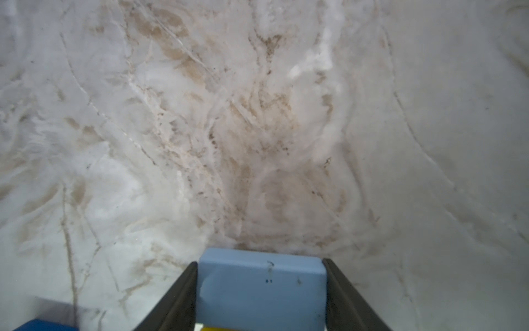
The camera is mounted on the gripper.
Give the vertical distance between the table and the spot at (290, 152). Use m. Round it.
The spot at (290, 152) is 0.00m above the table.

